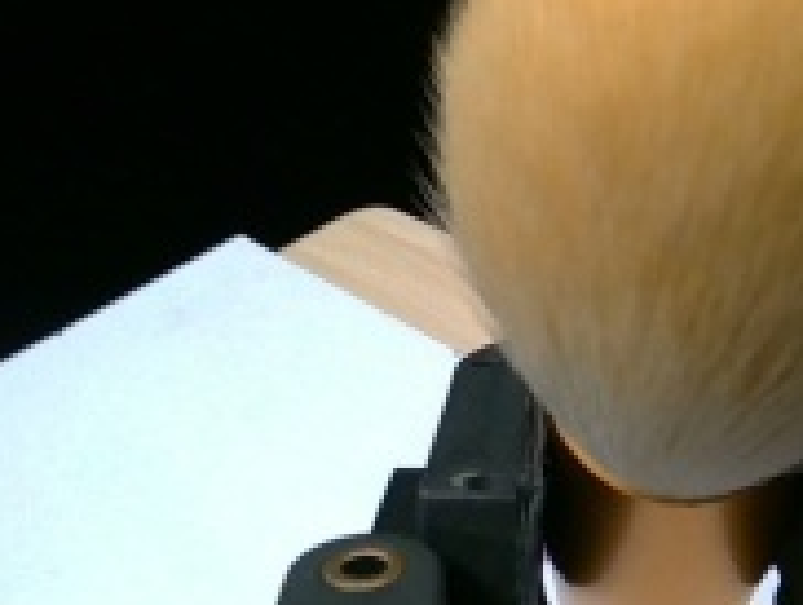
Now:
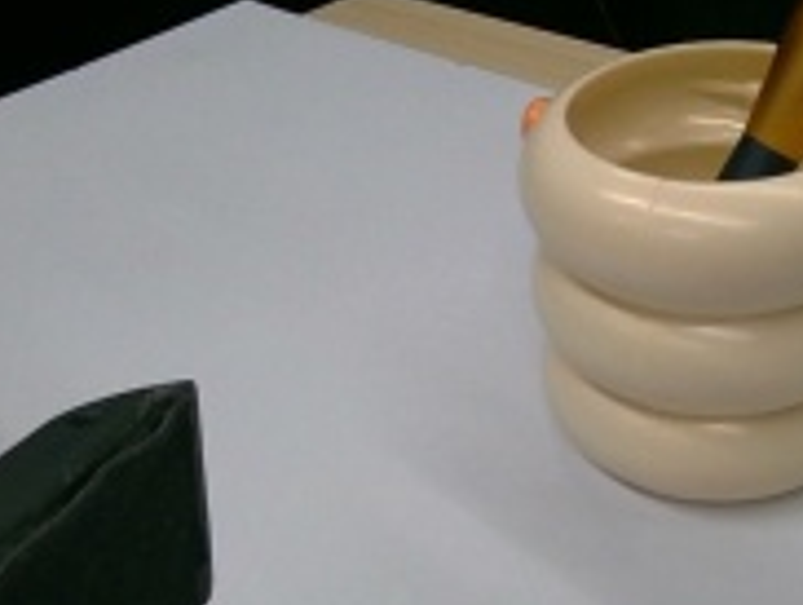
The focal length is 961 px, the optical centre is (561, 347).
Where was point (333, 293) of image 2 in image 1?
out of view
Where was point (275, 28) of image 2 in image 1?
[265, 280]
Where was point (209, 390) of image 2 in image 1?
out of view
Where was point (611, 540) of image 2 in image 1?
out of view
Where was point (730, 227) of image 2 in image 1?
out of view
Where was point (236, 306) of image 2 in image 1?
out of view
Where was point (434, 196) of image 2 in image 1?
hidden
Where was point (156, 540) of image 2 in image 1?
on the gripper
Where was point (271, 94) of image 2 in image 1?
[255, 390]
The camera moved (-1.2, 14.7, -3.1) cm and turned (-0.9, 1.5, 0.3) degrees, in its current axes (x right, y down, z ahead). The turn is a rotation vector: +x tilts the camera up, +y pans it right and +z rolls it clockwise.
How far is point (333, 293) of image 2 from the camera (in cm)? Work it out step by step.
In image 1: out of view, so can't triangulate
Depth by eye ≈ 35.6 cm
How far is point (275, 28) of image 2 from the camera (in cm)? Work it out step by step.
In image 1: (265, 280)
Lens distortion: small
With the camera's turn undone = (265, 280) rotated by (0.9, -1.5, -0.3) degrees = (236, 266)
Parallax in y = 266 - 28 = 238 px
Pixels from centre = 266 - 347 = -81 px
Depth = (focal length * move down - pixels from centre * move ahead) / parallax = (961 * 14.7 - (-81) * (-3.1)) / 238 = (14126.7 - 251.1) / 238 = 13875.6 / 238 = 58.3 cm
